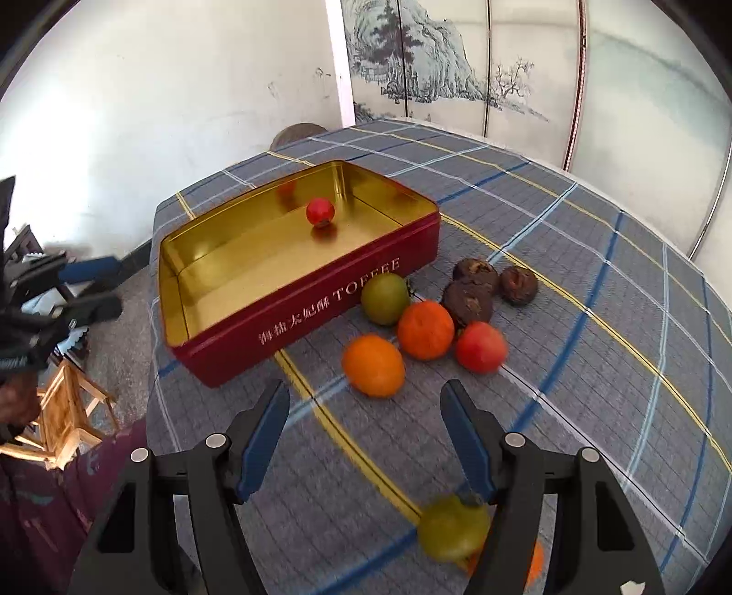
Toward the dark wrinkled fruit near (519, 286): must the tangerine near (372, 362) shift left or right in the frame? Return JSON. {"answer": "right"}
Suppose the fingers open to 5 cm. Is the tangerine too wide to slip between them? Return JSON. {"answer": false}
